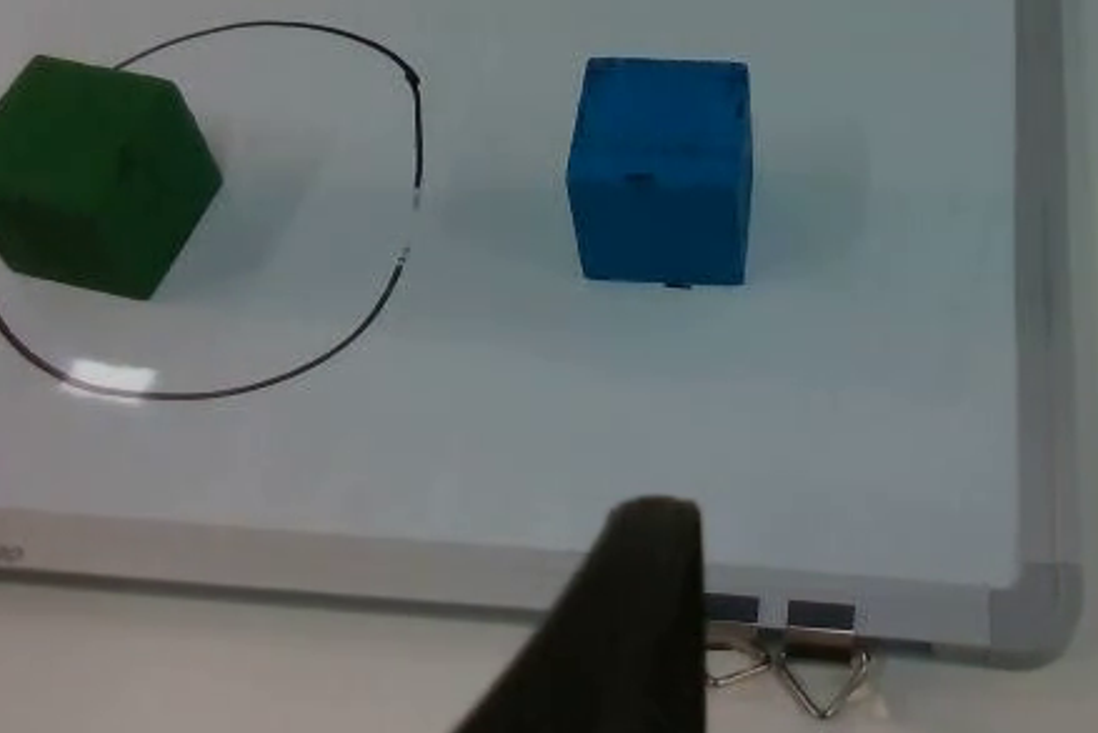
[request] I'm about to grab the blue cube at pixel (661, 146). How wide is it, in centimetres? Format: JSON
[reply] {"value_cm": 5.2}
[request] Give me the range from the camera to the blue cube at pixel (661, 146). Give it in centimetres. Format: JSON
[reply] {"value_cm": 43.4}
